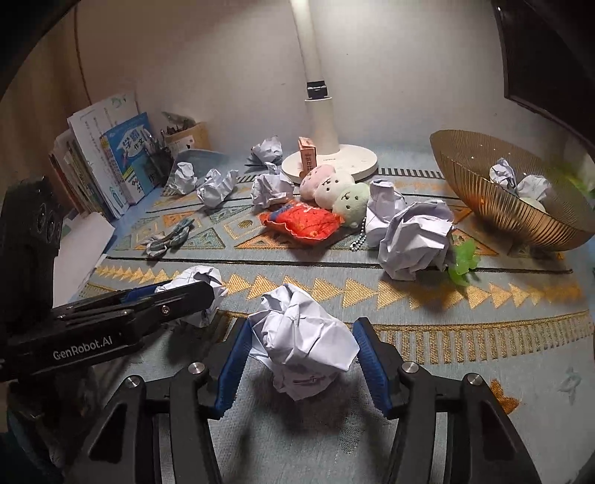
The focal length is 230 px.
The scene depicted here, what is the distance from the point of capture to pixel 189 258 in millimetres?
247

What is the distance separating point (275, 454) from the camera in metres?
0.101

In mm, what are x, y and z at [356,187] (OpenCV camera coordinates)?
(57, -78, 220)

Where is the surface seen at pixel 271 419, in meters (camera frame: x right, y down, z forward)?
(-0.018, 0.097, 0.118)

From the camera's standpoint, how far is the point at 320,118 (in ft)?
1.031

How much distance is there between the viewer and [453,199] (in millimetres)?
247

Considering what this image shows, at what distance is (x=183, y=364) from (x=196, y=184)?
0.384 m

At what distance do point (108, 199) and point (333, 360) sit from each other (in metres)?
0.576

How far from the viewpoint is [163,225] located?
12.80 inches

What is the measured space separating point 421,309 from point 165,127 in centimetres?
64.2

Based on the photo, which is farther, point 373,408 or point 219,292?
point 219,292

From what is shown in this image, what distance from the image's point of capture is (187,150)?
1.277 feet

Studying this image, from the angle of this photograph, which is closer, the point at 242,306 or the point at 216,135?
the point at 242,306

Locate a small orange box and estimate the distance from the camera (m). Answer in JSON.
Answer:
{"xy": [307, 156], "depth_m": 0.286}

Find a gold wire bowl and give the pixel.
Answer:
(510,208)

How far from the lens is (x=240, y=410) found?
124 mm

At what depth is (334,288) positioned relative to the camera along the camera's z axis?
183 mm

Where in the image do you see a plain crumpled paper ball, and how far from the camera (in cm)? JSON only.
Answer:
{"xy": [303, 339], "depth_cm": 10.1}

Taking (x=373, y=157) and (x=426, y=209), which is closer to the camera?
(x=426, y=209)

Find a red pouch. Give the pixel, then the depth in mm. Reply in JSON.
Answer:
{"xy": [301, 221], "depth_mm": 212}

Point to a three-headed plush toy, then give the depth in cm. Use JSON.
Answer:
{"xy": [334, 188], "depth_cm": 23.5}

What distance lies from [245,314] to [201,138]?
416mm
